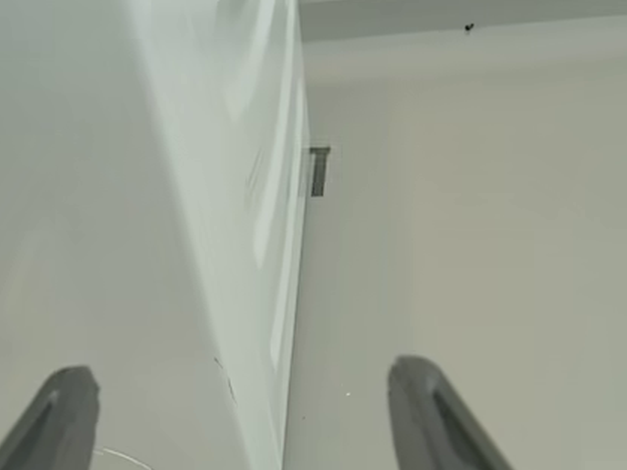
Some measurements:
distance between the washing machine at [68, 127] and the point at [514, 183] ... 21.7 in.
depth of the washing machine at [68, 127] ... 9.4 in.
direct distance the point at [599, 265]–the point at [147, 240] ... 18.6 in.
camera-to-point at [373, 451] distance ... 20.4 in.
depth order the point at [313, 71] vs the point at [520, 376] - farther ... The point at [313, 71].
d_depth(the point at [514, 183], the point at [139, 32]) ... 19.8 in.
the point at [147, 240] observed depth ... 10.8 in.
